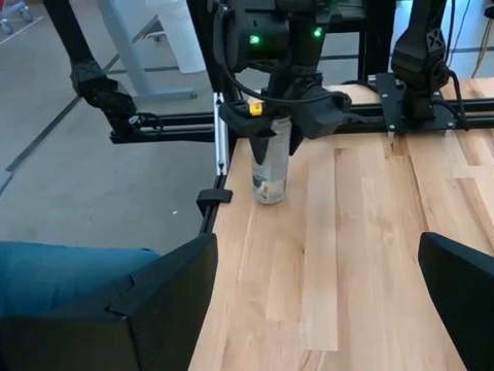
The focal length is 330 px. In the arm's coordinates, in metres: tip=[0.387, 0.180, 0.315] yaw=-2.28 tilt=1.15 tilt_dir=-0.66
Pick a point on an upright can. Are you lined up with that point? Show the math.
Upright can: at (270, 165)
Going straight down, the gripper lands: below the picture
Offset right in the picture ≈ -0.069 m
Offset up in the picture ≈ 0.301 m
Picture right, in the arm's axes = (cos(yaw), sin(yaw)) = (cos(-2.28), sin(-2.28)) = (-0.651, -0.759)
Picture up, in the arm's axes = (-sin(yaw), cos(yaw)) = (0.759, -0.651)
Move = offset right · picture right + offset up · picture up = -0.069 · (-0.651, -0.759) + 0.301 · (0.759, -0.651) = (0.273, -0.144) m
New position = tip + move = (0.387, 0.180) + (0.273, -0.144) = (0.660, 0.036) m
Distance to move = √(0.273² + (-0.144)²) = 0.309 m
Lined up (within 0.02 m)? 0.309 ≥ 0.02, so no
